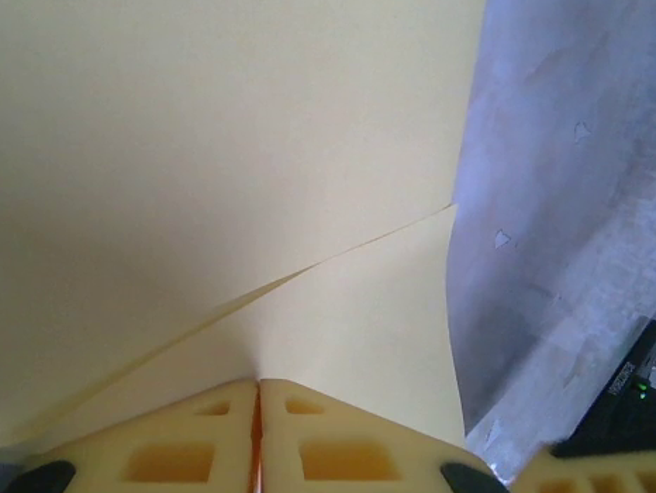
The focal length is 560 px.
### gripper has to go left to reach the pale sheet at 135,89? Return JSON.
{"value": true}

